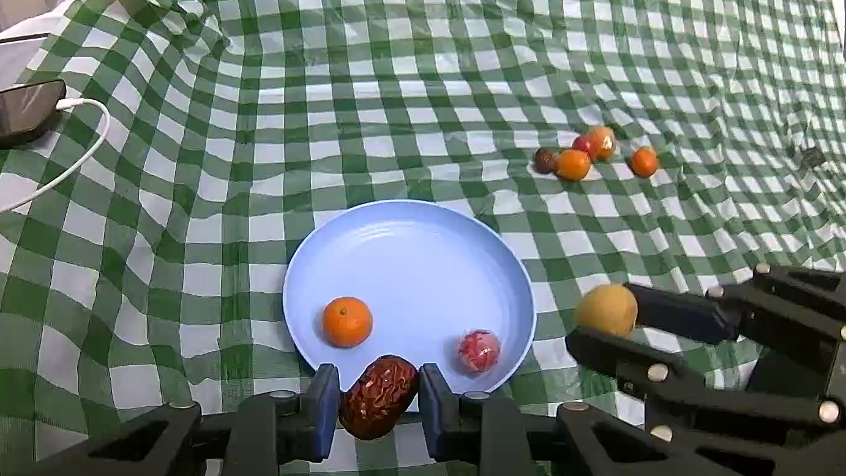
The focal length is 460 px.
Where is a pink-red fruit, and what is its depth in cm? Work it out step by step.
Position in the image: (479, 350)
Edge pixels: (478, 329), (478, 374)
Span in the image = 374 - 329 = 45 px
True span ≈ 3.3 cm
Distance = focal length · true span / span in the image = 460 · 3.3 / 45 = 33.7 cm
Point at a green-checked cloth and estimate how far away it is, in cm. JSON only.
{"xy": [395, 57], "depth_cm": 60.7}
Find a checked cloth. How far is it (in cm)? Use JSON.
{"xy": [456, 39], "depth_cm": 61.2}
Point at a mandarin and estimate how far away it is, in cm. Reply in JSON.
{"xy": [347, 322], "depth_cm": 32.8}
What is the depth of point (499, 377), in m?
0.314
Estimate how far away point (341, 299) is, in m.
0.339
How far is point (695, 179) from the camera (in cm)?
50.8
